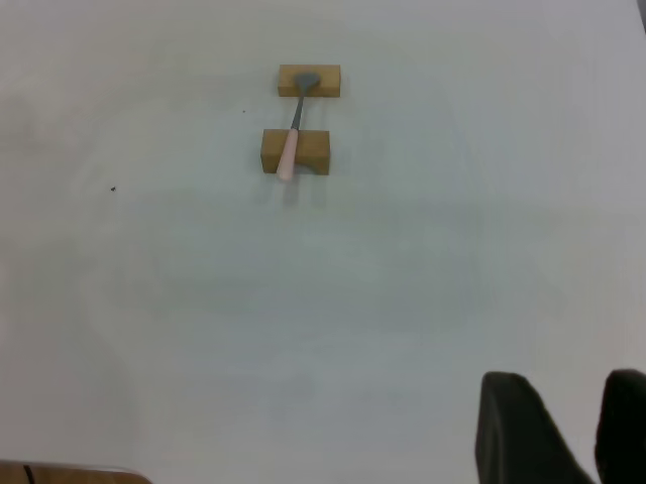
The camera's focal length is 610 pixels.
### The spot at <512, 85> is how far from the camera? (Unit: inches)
25.4 inches

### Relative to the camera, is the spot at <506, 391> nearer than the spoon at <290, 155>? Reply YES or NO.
YES

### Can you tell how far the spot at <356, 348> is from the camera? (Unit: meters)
0.502 meters

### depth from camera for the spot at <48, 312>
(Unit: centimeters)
52.6 centimeters

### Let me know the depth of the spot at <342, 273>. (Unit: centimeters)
53.7 centimeters

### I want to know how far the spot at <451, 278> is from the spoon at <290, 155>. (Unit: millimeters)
178 millimeters

